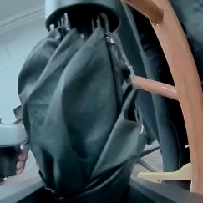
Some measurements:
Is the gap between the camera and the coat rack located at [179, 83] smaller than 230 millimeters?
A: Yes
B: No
A

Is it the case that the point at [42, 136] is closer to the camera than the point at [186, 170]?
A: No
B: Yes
B

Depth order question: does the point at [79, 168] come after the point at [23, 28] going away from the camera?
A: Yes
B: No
B

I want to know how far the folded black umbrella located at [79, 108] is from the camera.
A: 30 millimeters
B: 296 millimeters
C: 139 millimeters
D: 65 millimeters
D

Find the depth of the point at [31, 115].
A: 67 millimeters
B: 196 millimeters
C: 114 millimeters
A

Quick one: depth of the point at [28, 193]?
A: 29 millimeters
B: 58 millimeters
B

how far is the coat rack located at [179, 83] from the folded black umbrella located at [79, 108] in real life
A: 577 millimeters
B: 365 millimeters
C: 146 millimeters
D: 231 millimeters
C

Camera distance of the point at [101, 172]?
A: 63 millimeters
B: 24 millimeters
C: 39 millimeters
A

